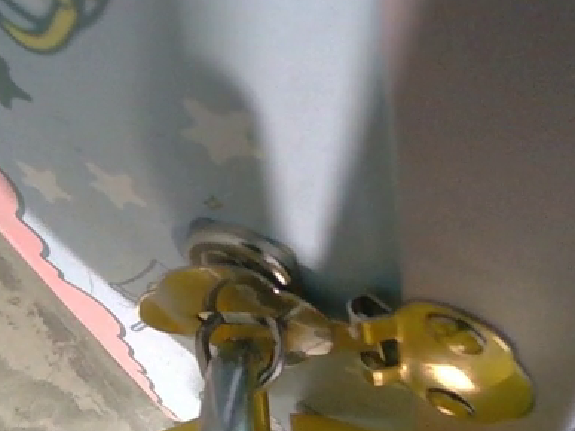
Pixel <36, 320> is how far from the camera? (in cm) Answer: It's roughly 10.7 centimetres from the lens.
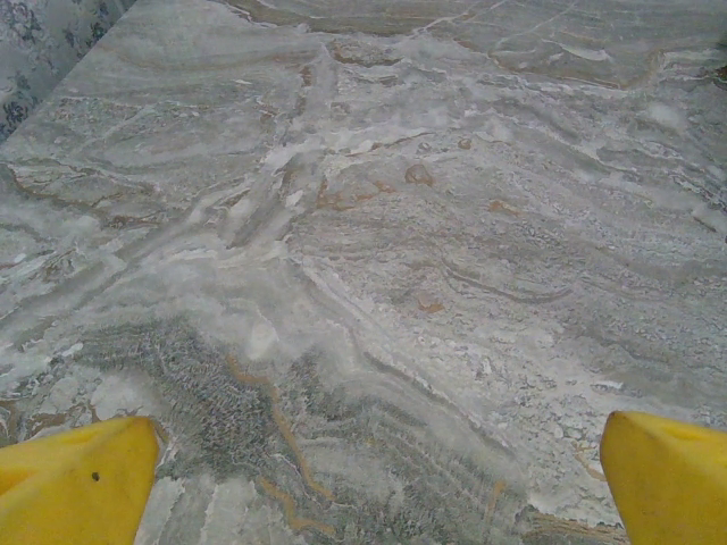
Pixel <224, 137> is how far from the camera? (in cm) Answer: It's roughly 24.4 centimetres from the lens.
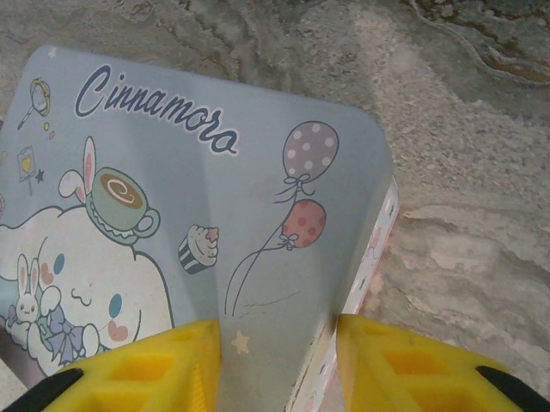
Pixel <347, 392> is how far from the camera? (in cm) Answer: It's roughly 8.3 centimetres from the lens.
